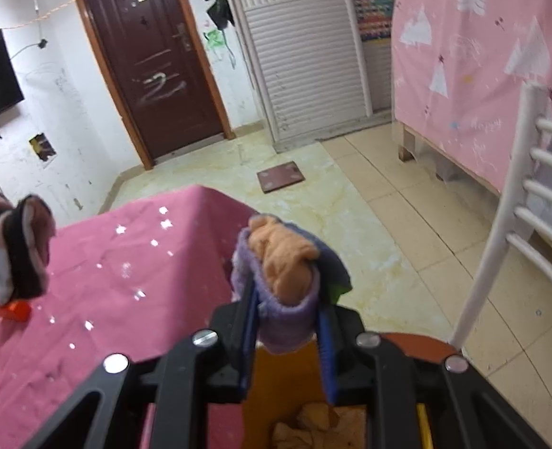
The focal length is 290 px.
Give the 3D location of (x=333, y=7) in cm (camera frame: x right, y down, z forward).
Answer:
(35.6, -137.9, 146.5)

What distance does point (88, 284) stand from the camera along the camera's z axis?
0.266 metres

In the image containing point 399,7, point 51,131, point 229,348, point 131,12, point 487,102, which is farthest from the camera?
point 131,12

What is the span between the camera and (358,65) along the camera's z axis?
1731 millimetres

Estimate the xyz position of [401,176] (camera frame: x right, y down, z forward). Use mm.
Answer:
(686, -260, 1480)

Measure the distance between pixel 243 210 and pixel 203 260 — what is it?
127 mm

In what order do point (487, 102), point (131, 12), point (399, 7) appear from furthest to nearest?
point (131, 12), point (399, 7), point (487, 102)

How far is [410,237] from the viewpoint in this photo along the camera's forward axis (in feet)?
3.792

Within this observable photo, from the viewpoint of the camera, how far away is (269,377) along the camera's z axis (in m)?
0.315

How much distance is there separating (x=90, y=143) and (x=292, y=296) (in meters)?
2.650

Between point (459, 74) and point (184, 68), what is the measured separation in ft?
6.827

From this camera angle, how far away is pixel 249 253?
0.375 feet

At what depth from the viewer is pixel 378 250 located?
1159 mm

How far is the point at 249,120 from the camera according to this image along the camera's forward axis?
2.478 m

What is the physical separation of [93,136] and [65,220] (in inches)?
38.22

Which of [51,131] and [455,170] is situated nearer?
[455,170]

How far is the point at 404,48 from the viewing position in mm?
1123

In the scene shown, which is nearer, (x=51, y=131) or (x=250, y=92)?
(x=51, y=131)

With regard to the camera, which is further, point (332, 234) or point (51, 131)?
point (51, 131)

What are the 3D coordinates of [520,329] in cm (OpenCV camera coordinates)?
(81.8, 36.5, 68.2)

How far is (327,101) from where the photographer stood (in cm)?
186.9

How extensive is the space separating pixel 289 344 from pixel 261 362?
21.5 centimetres

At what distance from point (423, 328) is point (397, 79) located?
1.176m
